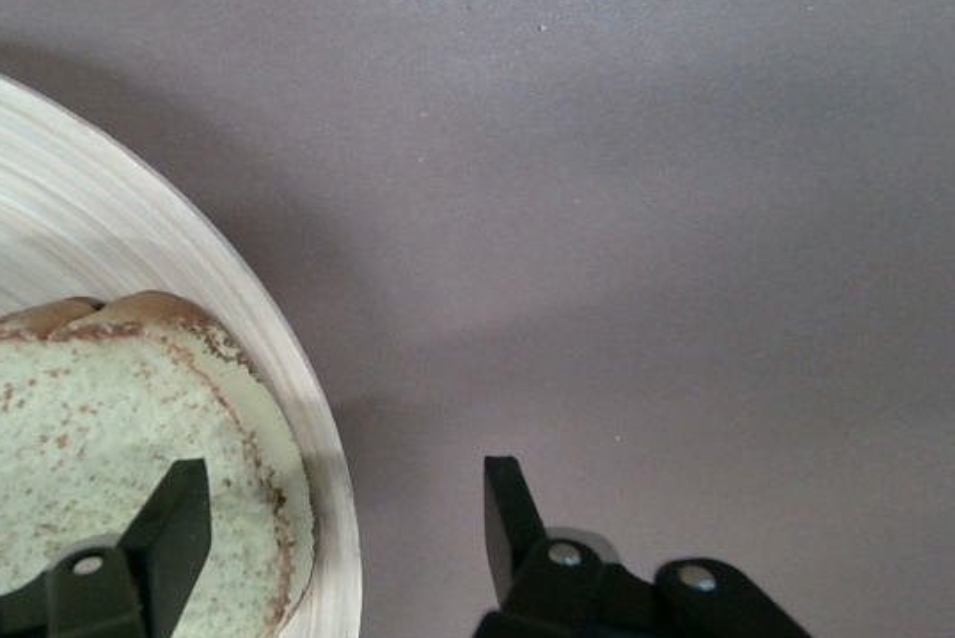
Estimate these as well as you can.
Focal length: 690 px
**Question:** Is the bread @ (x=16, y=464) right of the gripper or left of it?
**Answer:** left

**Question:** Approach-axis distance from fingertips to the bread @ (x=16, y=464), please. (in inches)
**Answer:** 0.4 in

